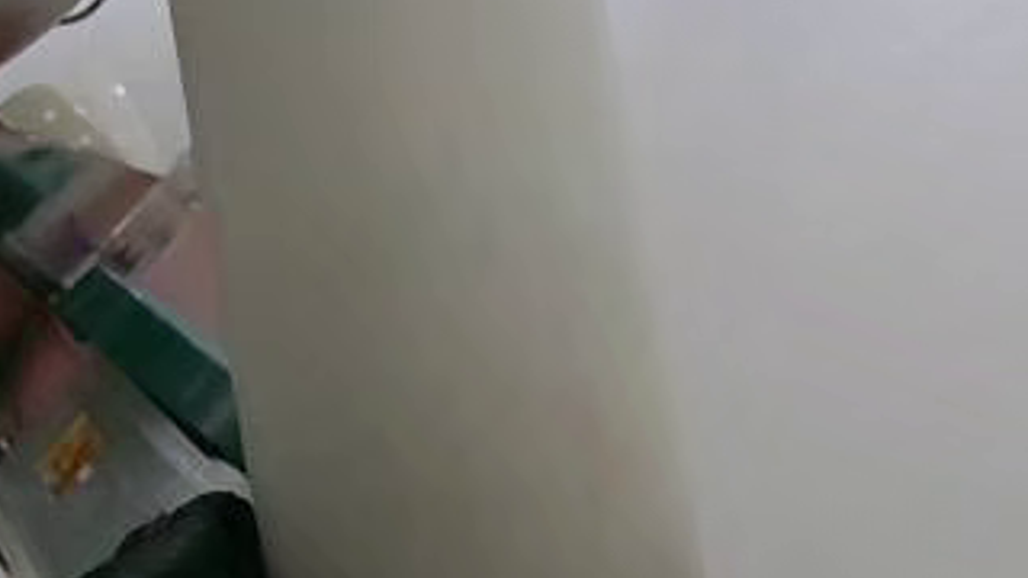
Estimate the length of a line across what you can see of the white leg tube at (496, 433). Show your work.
Actual size ~ 3.0 cm
Edge pixels: (258, 475), (663, 405)
Apparent size = sqrt((663 - 258)**2 + (475 - 405)**2) = 411 px
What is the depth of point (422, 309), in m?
0.086
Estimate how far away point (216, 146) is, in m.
0.092
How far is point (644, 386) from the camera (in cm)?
9.6
